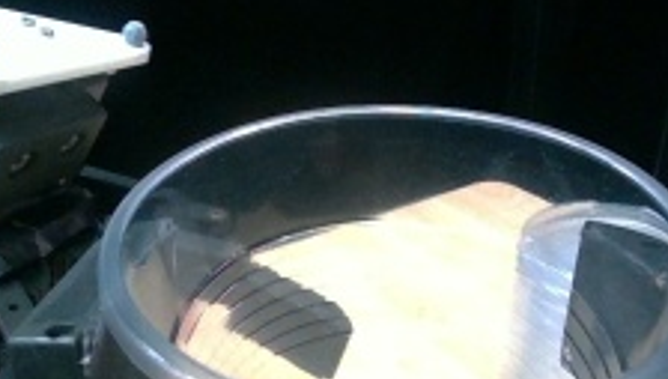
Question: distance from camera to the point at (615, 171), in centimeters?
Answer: About 9.8 centimeters.

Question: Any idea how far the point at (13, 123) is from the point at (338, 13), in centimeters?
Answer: About 93.8 centimeters.

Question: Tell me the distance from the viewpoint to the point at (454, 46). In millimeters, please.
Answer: About 1230 millimeters.

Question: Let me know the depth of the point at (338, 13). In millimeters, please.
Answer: About 1060 millimeters.

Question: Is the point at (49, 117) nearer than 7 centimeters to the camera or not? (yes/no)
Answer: No.

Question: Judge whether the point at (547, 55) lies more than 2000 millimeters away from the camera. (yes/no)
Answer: No.

